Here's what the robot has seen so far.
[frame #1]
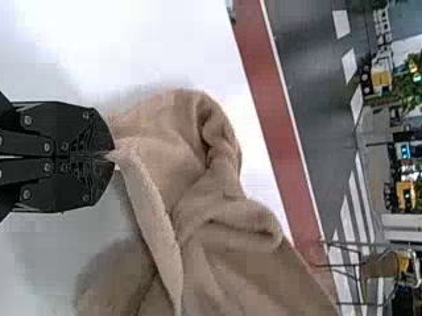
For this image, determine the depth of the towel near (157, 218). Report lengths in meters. Around 0.28 meters.
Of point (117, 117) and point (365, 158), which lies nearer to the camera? Should be point (117, 117).
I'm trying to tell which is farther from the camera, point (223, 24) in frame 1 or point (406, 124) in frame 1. Point (406, 124) in frame 1 is farther.
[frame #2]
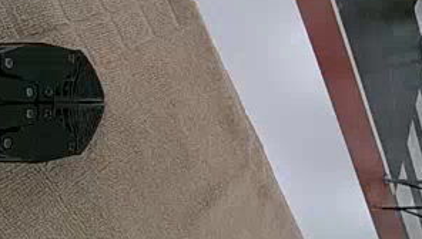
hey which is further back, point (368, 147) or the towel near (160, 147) Point (368, 147), I'd say.
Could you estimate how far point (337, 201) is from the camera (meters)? About 0.45 meters.
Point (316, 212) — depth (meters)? Close to 0.41 meters.
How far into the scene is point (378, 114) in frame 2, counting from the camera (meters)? Roughly 3.30 meters from the viewpoint.
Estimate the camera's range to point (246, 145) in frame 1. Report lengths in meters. Roughly 0.49 meters.
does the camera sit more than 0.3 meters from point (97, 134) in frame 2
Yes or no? no
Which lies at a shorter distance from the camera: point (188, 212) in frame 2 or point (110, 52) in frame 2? point (110, 52) in frame 2
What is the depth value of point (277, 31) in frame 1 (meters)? Close to 2.99 meters.
